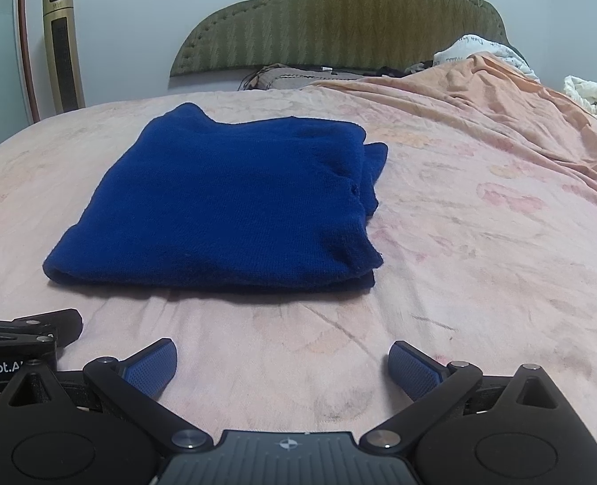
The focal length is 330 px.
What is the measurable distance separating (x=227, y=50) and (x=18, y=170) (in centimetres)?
117.1

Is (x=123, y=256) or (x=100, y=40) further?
(x=100, y=40)

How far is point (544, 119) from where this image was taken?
504mm

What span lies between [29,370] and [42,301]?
5.41 inches

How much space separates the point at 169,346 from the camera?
13.0 cm

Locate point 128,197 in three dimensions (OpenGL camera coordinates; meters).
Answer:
(-0.118, 0.033, -0.208)

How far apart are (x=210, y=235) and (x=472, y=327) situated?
0.15 metres

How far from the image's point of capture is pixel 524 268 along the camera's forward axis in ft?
0.65

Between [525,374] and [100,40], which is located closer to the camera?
[525,374]

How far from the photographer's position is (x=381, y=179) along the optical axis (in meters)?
0.30

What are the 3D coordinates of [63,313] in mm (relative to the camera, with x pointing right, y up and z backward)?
(-121, -35, -137)

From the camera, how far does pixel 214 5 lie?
3.794ft

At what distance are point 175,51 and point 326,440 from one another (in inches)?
62.32

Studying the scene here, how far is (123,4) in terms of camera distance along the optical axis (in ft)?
3.39

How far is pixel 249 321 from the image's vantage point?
0.17 metres

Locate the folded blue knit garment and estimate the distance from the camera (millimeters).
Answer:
(230, 203), 208 millimeters

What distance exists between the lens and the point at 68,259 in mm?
169
